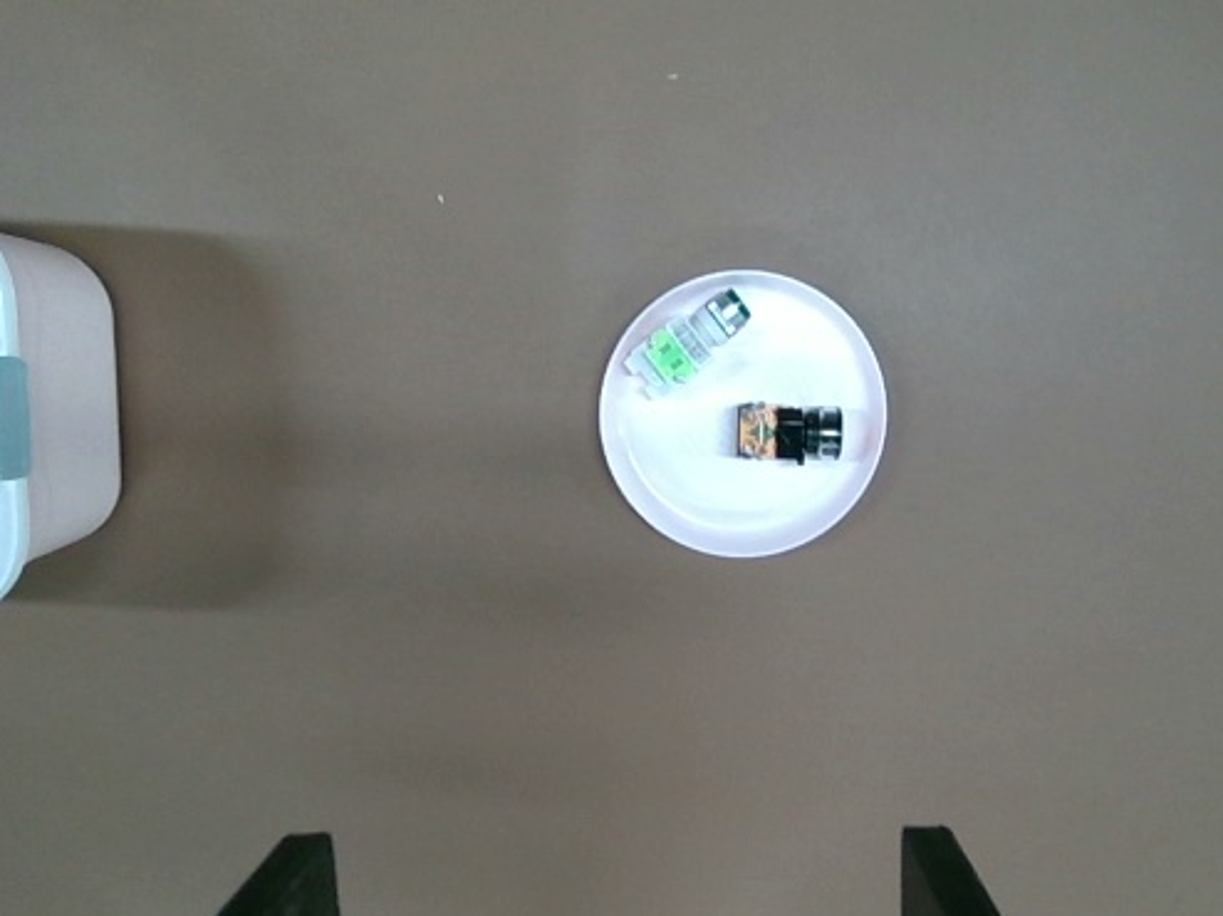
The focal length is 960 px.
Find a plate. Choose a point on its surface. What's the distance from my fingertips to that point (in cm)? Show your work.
Where the fingertips would meet: at (618, 847), depth ≈ 16.4 cm
Plate: at (701, 503), depth ≈ 64.3 cm
Ahead = object depth − fingertip depth = 64.3 − 16.4 = 47.9 cm
Right of the fingertips ≈ 2.4 cm
Down from the fingertips ≈ -5.6 cm
Straight-line distance = √(ahead² + right² + down²) = √(47.9² + 2.4² + (-5.6)²) = 48.3 cm
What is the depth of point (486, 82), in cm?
60.6
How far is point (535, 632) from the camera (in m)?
0.66
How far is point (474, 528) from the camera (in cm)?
65.3
